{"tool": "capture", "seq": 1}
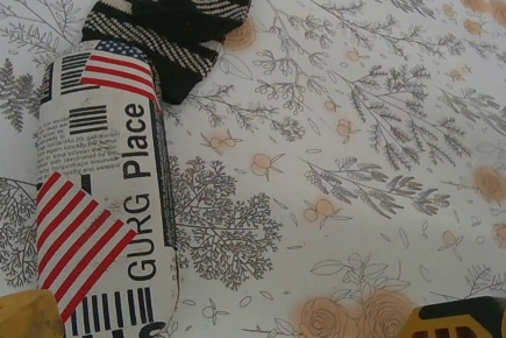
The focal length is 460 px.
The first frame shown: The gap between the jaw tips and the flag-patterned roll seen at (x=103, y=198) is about 14.3 centimeters.
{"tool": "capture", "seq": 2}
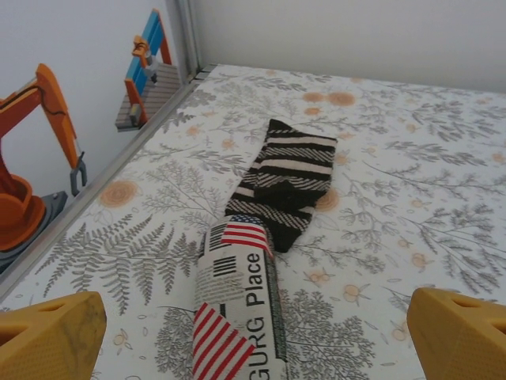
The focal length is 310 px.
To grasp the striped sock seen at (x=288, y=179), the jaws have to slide right.
